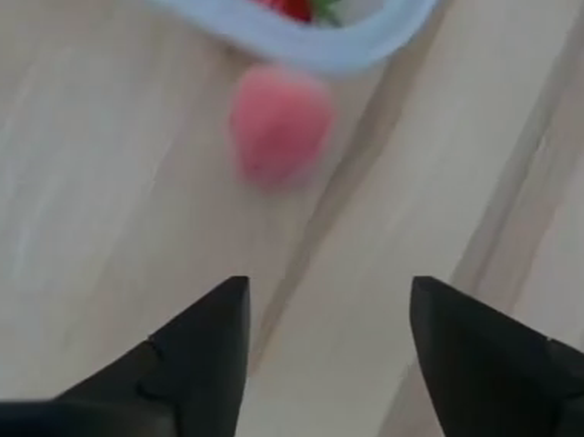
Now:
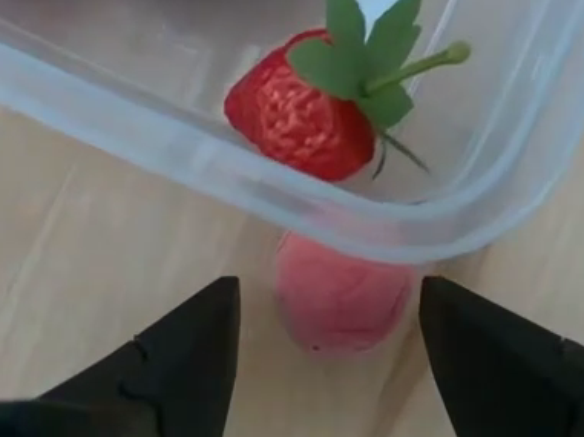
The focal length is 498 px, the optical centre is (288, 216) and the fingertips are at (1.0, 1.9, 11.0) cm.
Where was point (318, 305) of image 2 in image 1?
[260, 128]
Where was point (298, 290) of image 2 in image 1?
[249, 115]
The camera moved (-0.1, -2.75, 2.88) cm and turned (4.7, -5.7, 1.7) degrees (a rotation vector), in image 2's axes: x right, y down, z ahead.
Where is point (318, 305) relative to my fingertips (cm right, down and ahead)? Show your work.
Match in image 1: (260, 128)
Lens distortion: small
Corrected for the turn = (260, 128) rotated by (-4.7, 5.7, -1.7) degrees = (308, 170)
Parallax in y = 170 - 305 = -135 px
Pixels from centre = 170 - 216 = -46 px
Depth = (focal length * move down - pixels from centre * move ahead) / parallax = (498 * (-2.75) - (-46) * 2.88) / (-135) = (-1369.5 - (-132.48)) / (-135) = -1237.02 / (-135) = 9.2 cm
Right of the camera = (x - centre x) * depth / focal length = (318 - 288) * 9.2 / 498 = 0.6 cm
Down from the camera = (y - centre y) * depth / focal length = (305 - 216) * 9.2 / 498 = 1.6 cm
From the fingertips = (right, down, depth) - fingertips = (0.6, 1.6, 9.2) - (1.0, 1.9, 11.0) = (-0.4, -0.3, -1.8) cm
Would closing now pinch that exact spot? yes
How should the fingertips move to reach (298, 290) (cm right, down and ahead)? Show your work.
Match in image 1: (249, 115)
Lens distortion: small
Corrected for the turn = (249, 115) rotated by (-4.7, 5.7, -1.7) degrees = (296, 158)
Parallax in y = 158 - 290 = -132 px
Pixels from centre = 158 - 216 = -58 px
Depth = (focal length * move down - pixels from centre * move ahead) / parallax = (498 * (-2.75) - (-58) * 2.88) / (-132) = (-1369.5 - (-167.04)) / (-132) = -1202.46 / (-132) = 9.1 cm
Right of the camera = (x - centre x) * depth / focal length = (298 - 288) * 9.1 / 498 = 0.2 cm
Down from the camera = (y - centre y) * depth / focal length = (290 - 216) * 9.1 / 498 = 1.4 cm
From the fingertips = (right, down, depth) - fingertips = (0.2, 1.4, 9.1) - (1.0, 1.9, 11.0) = (-0.8, -0.5, -1.9) cm
Would closing now pinch that exact spot? maybe
